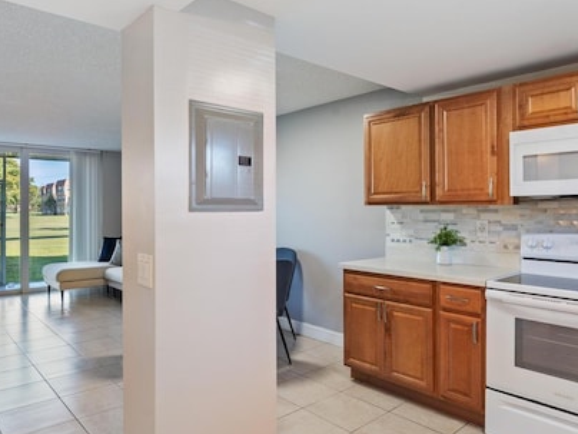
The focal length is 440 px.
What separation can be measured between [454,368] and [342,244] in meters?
1.71

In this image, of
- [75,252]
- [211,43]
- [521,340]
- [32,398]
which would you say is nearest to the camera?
[211,43]

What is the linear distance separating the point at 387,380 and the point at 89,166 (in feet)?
20.0

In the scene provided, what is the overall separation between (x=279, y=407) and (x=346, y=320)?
0.81 m

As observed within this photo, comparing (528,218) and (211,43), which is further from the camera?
(528,218)

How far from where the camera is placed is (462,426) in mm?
2743

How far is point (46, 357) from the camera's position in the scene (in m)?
3.76

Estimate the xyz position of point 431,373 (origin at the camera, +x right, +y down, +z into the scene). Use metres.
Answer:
(0.89, 0.99, 2.84)

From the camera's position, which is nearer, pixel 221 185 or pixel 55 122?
pixel 221 185

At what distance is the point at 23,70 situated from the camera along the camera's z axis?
3.18 metres

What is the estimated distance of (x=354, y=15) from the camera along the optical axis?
216cm

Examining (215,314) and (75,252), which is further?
(75,252)

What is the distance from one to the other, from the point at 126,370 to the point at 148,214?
70 cm

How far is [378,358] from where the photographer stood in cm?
313

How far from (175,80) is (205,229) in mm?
593

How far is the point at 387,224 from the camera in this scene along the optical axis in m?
3.84

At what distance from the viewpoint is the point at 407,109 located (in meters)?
3.30

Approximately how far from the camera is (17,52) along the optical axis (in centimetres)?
281

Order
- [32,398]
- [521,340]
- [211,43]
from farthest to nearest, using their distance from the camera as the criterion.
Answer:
[32,398]
[521,340]
[211,43]

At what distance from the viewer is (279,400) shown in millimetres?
3046

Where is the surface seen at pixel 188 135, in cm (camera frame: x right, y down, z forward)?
(-40, -32, 173)

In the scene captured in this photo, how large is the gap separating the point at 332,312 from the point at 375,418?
1561 mm

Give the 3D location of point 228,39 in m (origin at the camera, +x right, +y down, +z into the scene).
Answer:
(-0.26, -0.75, 1.88)
